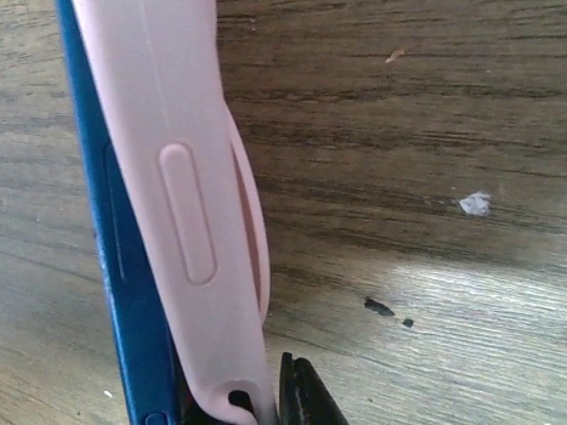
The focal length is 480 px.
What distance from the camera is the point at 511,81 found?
83 millimetres

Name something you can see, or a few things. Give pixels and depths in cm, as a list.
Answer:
- pink case (173, 143): 4.8 cm

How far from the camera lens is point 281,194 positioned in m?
0.114

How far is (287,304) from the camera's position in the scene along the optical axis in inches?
5.08

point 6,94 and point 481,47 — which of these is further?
point 6,94

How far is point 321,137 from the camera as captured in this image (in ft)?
0.337

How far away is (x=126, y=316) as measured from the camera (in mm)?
65

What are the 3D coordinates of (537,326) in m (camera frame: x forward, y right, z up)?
(0.100, 0.052, -0.024)

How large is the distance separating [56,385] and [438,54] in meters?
0.224

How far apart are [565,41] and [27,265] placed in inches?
7.41

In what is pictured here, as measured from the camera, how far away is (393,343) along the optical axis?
0.119m

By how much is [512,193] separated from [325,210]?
3.9 cm

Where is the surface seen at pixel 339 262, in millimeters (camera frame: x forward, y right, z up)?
(115, 13, -12)

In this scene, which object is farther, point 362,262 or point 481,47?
point 362,262

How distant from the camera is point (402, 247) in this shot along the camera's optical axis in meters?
0.106

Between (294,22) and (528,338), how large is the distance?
0.082 metres

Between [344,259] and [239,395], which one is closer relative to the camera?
[239,395]

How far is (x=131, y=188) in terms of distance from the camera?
50 millimetres
